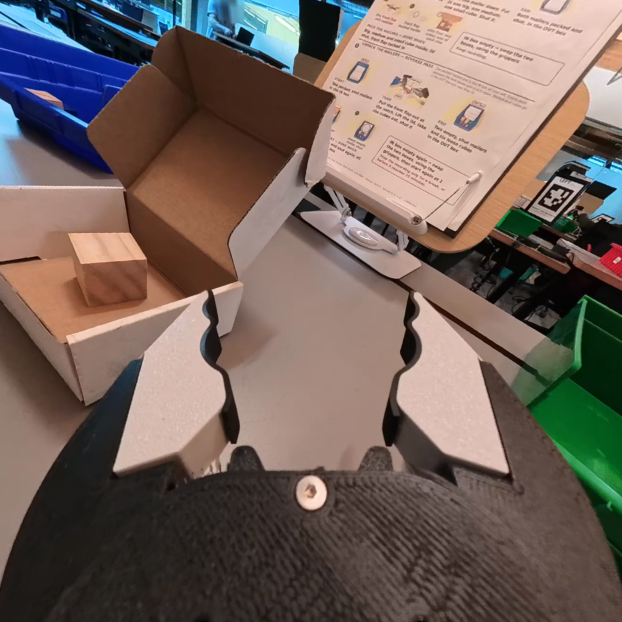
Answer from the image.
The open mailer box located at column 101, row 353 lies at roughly 13.2 cm from the camera.
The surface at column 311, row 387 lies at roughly 21.1 cm from the camera.
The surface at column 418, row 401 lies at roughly 7.2 cm from the camera.
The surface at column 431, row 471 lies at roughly 6.4 cm from the camera.
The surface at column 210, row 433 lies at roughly 6.7 cm from the camera.
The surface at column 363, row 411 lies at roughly 21.1 cm from the camera.
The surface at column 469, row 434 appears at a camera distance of 6.4 cm.
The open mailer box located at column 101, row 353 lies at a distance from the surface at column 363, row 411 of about 17.8 cm.
